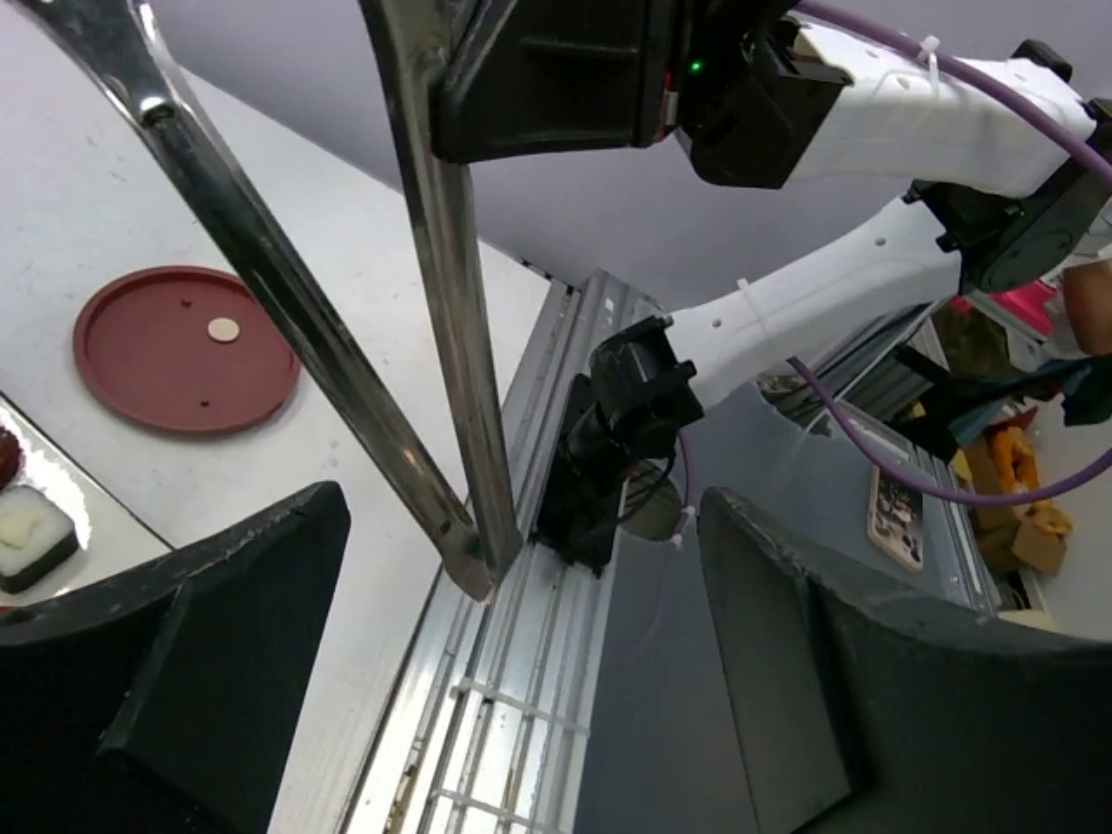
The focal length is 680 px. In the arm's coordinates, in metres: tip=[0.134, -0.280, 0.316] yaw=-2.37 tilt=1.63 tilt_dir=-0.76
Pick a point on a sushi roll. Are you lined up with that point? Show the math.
Sushi roll: at (37, 530)
Spot straight below the gripper: (258, 813)
Gap right in the picture ≈ -0.149 m
Gap up in the picture ≈ 0.104 m
Picture right, in the arm's axes = (cos(yaw), sin(yaw)) = (cos(-2.37), sin(-2.37)) = (-0.717, -0.697)
Picture up, in the arm's axes = (-sin(yaw), cos(yaw)) = (0.697, -0.717)
Move = gap right × picture right + gap up × picture up = -0.149 × (-0.717, -0.697) + 0.104 × (0.697, -0.717) = (0.179, 0.029) m
Target = tip + move = (0.134, -0.280) + (0.179, 0.029) = (0.313, -0.251) m
Length of the move = √(0.179² + 0.029²) = 0.181 m
Lined up (within 0.02 m)? 0.181 ≥ 0.02, so no
